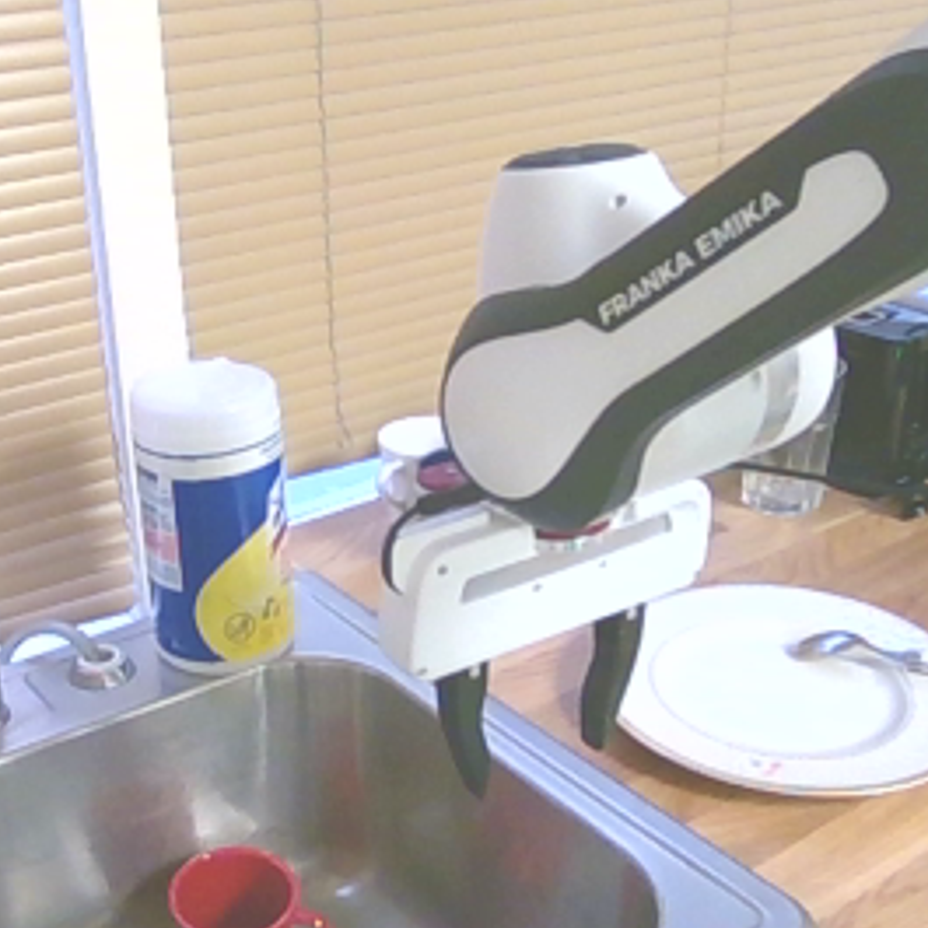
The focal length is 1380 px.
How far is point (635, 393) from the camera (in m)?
0.502
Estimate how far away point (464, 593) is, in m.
0.696
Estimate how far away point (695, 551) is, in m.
0.767
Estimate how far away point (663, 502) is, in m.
0.726
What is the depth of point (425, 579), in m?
0.678
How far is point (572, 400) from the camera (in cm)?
52.2
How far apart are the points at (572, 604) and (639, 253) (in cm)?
28.6
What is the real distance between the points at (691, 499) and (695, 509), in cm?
1.0
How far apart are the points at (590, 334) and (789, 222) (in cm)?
8.9
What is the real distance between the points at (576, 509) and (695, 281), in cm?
11.0
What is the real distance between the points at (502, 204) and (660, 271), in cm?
17.5
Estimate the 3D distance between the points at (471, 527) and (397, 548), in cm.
4.0
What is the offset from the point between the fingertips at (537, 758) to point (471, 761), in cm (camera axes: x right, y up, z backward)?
-4.3, 0.5, 3.2
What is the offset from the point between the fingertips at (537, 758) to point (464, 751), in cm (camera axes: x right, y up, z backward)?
-4.6, 1.0, 2.9
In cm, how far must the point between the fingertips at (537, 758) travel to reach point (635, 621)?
9.7
